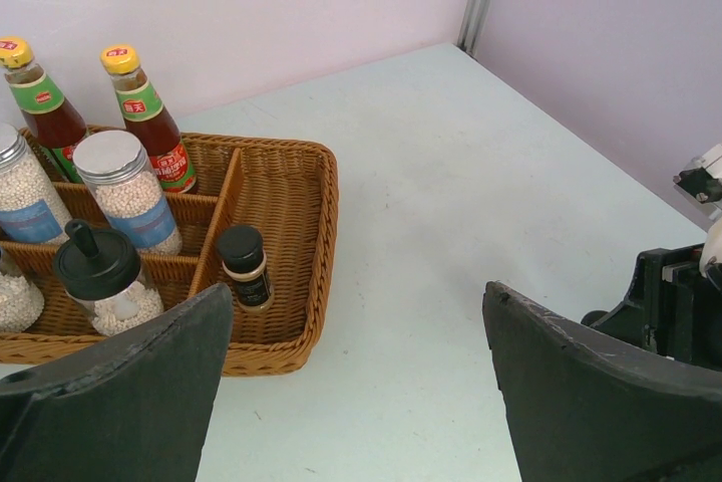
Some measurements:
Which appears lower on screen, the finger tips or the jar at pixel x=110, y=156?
The finger tips are lower in the image.
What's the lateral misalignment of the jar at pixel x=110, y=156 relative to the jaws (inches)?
It's 8.7 in to the left.
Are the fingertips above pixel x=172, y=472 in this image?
Yes.
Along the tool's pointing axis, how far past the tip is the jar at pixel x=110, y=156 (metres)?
About 0.219 m, forward only.
